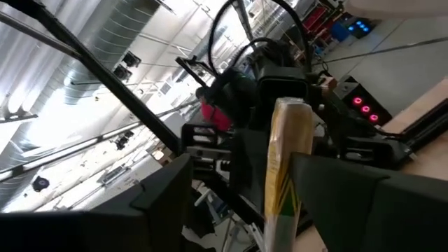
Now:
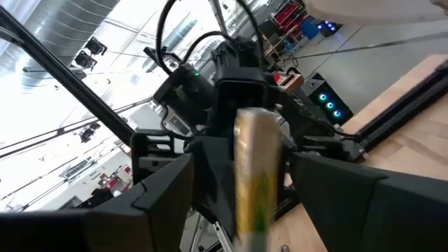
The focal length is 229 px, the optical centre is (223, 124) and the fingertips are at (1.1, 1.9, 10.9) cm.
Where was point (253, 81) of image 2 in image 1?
[294, 79]
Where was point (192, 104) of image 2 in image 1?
[236, 103]
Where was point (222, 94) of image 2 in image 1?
[264, 92]
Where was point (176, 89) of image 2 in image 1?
[223, 89]
